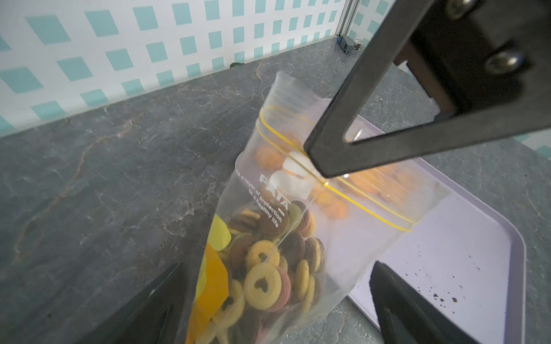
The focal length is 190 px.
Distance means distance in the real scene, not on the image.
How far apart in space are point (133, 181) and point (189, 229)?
100 mm

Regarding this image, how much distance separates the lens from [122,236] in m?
0.213

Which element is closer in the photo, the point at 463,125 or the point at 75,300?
the point at 463,125

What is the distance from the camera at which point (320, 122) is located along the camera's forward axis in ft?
0.225

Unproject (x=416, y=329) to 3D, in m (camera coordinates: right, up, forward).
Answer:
(0.049, -0.054, 0.068)

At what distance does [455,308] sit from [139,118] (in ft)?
1.615

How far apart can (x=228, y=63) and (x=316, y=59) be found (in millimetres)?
233

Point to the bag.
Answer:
(300, 191)

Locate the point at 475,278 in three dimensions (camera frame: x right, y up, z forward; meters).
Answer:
(0.256, -0.136, 0.250)

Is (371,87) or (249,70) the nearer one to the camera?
(371,87)

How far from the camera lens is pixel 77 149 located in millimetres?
261

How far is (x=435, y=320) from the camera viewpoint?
0.063 meters

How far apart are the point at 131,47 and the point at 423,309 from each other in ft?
1.499

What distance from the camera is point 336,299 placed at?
21.0 cm

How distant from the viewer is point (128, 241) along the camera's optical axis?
212 millimetres

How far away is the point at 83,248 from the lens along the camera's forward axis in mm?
201

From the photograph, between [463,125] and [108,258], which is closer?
[463,125]

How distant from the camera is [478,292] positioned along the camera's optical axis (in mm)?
240
